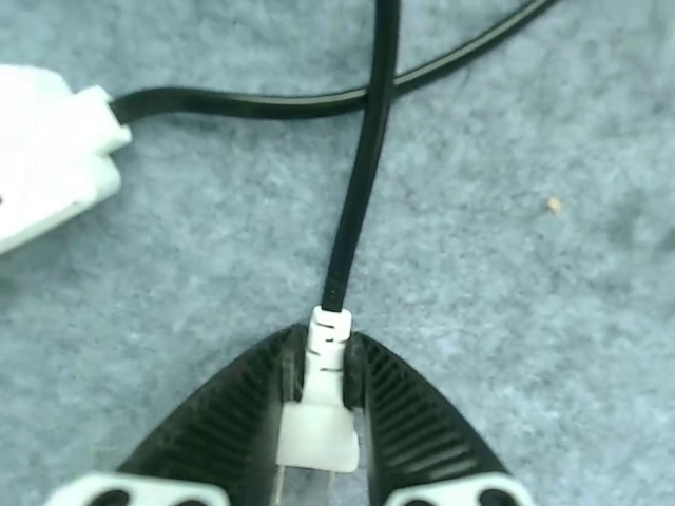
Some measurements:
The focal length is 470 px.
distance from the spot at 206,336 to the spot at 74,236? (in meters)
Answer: around 0.038 meters
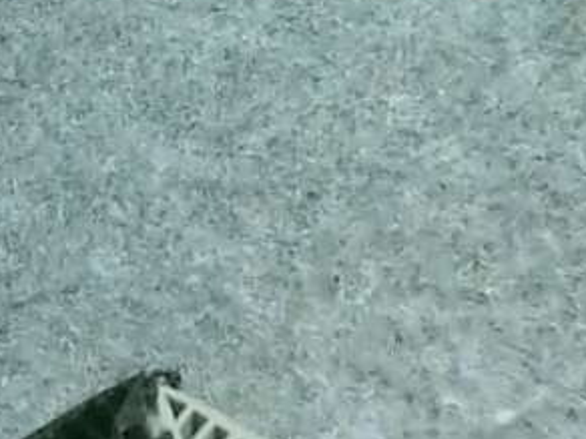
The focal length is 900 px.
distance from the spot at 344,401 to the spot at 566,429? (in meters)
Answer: around 0.043 meters
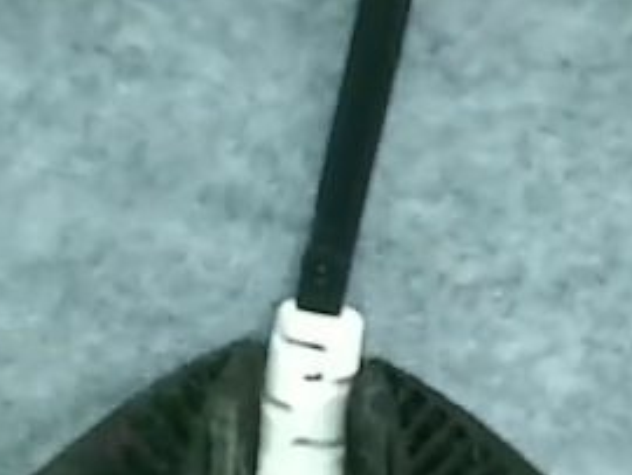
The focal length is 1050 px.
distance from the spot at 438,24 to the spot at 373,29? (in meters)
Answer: around 0.007 meters
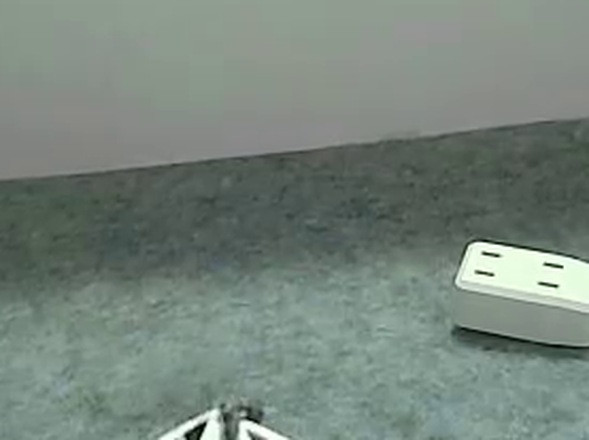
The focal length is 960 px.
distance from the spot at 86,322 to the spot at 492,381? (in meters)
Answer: around 0.158 meters
